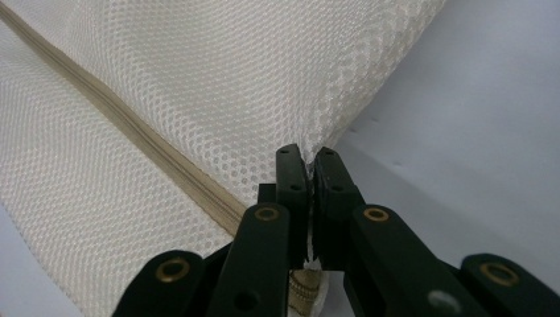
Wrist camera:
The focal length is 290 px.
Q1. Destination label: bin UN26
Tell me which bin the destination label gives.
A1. The destination label gives bin UN26.

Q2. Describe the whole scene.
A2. A black gripper pinches the edge of a white mesh fabric item that has a tan zipper running along it. The item rests on a plain, pale surface, which shows at the right and in the lower left corner.

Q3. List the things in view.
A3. White mesh item with a zipper, black gripper, pale surface

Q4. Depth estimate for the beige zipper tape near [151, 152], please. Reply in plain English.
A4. I'd estimate 6 inches.

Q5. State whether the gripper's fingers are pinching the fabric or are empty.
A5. Pinching the fabric

